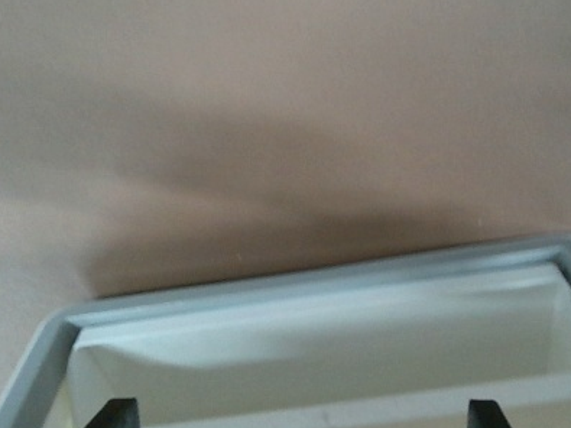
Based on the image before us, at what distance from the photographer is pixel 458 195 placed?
0.880 feet

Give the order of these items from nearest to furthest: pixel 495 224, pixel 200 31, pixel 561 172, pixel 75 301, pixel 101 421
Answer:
pixel 101 421, pixel 200 31, pixel 561 172, pixel 495 224, pixel 75 301

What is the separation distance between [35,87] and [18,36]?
0.022 m

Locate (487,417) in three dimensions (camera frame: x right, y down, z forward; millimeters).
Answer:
(51, 51, 135)

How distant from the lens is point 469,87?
0.236m

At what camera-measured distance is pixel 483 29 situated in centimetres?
22.2

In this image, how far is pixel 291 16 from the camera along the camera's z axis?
0.226 m

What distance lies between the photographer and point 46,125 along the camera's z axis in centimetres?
26.3

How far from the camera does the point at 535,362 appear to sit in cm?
29.9

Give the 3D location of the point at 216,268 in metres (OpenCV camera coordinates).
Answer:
(-0.036, 0.029, 0.305)

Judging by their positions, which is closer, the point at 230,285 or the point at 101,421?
the point at 101,421

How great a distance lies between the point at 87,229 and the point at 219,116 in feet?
0.318

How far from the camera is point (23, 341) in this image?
346 millimetres

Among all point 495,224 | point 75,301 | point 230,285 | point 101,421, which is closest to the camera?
point 101,421

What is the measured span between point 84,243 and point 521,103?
22.6cm

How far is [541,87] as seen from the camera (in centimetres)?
23.3

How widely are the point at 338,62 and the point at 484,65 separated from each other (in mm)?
62

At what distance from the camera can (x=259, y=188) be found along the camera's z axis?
274mm

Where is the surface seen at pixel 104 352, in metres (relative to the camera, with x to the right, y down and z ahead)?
(-0.095, 0.073, 0.304)

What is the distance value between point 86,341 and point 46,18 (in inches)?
6.24

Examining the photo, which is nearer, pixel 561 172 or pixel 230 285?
pixel 561 172

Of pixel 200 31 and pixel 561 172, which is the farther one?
pixel 561 172

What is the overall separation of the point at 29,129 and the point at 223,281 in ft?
0.394
